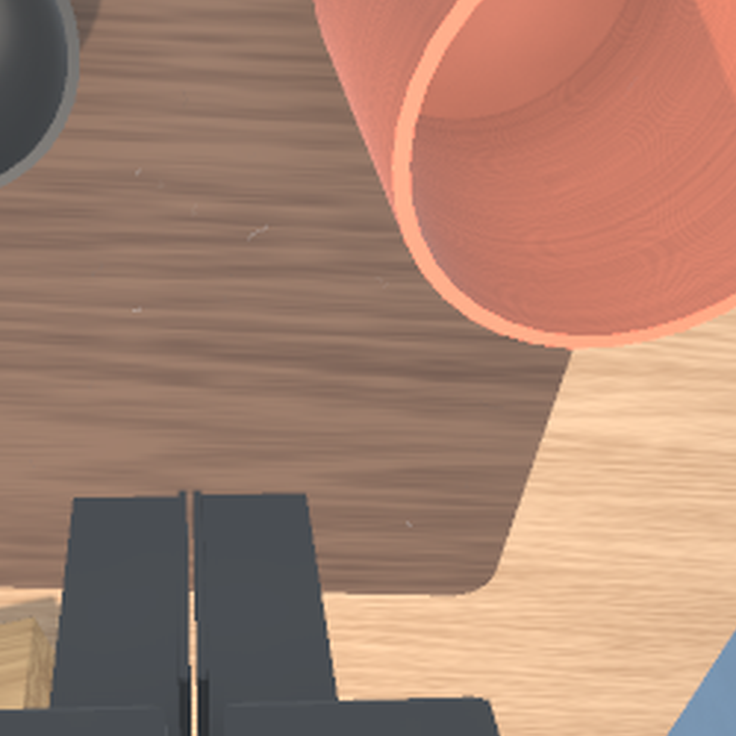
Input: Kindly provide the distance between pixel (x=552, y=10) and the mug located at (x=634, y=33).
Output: 2.2 cm.
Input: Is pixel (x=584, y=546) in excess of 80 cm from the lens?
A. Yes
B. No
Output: B
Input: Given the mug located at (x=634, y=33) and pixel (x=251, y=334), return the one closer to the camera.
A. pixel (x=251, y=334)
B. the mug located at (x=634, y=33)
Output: B
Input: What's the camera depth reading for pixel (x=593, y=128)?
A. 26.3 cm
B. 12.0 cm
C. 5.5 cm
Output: A
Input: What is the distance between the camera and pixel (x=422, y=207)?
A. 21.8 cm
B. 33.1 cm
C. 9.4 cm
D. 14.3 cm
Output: A
